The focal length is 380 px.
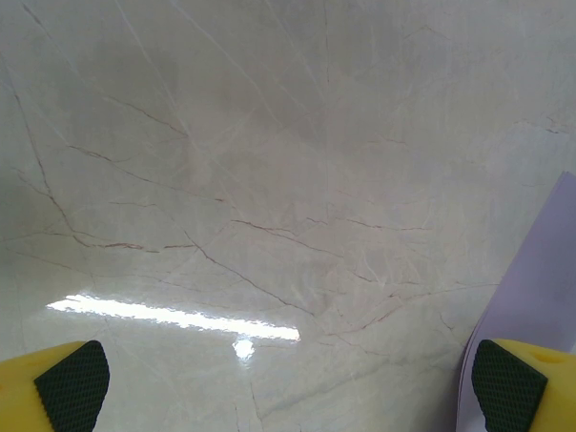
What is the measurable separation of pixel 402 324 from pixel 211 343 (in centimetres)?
9.1

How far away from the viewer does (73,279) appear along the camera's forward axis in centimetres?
11.4

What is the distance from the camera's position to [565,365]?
0.073 m

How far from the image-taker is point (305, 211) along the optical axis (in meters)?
0.138

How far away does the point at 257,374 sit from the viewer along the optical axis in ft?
0.498

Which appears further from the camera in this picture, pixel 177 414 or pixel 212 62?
pixel 177 414

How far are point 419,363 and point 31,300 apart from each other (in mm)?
172

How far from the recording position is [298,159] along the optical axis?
0.131 metres

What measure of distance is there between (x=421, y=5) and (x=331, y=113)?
5.1 cm

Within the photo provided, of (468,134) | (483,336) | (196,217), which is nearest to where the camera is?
(196,217)

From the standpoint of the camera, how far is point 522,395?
0.075 metres

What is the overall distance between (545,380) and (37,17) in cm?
13.8

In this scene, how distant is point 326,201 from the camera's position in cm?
14.1

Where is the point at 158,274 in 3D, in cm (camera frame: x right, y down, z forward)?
(-4.3, 1.9, 12.4)

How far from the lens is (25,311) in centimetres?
11.1

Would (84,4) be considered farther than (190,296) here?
No

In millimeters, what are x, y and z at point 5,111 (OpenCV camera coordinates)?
(-73, -27, 95)

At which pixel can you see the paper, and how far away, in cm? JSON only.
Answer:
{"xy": [548, 275], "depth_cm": 21.2}
